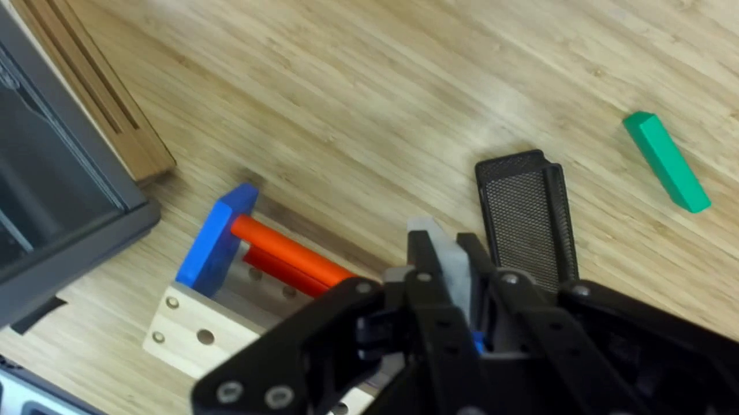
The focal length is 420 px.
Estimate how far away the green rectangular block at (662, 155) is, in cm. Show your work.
Real size ~ 9.6 cm
Endpoints: (635, 113), (699, 211)
Size in pixels = sqrt((699 - 635)**2 + (211 - 113)**2) = 117 px
Depth = focal length * real size / size in pixels = 420 * 9.6 / 117 = 34.5 cm
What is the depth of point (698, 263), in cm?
38.6
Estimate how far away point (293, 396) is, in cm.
8.5
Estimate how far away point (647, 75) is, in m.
0.344
